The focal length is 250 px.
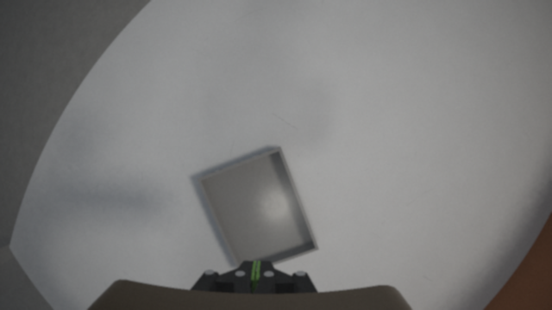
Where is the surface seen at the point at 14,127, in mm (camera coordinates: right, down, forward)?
(-2052, -220, 1142)

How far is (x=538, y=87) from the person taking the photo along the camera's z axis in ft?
0.922

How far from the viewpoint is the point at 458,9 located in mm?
272

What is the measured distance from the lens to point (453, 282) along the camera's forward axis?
30.8 cm

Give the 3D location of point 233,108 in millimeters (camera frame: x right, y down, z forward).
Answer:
(-50, -55, 285)

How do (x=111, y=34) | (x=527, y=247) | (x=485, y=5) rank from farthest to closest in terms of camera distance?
1. (x=111, y=34)
2. (x=527, y=247)
3. (x=485, y=5)

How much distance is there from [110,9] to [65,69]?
0.487m

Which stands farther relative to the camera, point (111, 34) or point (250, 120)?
point (111, 34)

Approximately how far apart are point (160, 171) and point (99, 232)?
0.158 metres

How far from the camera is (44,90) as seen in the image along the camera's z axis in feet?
3.696

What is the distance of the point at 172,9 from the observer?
274mm

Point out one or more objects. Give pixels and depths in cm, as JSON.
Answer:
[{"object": "tray", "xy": [259, 209], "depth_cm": 29.2}]

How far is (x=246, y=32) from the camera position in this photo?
278 mm

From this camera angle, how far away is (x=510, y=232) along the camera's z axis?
30.3cm

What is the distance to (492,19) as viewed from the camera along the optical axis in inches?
10.72

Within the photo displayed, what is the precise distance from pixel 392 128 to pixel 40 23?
7.627ft

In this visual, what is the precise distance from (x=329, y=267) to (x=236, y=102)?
243 millimetres
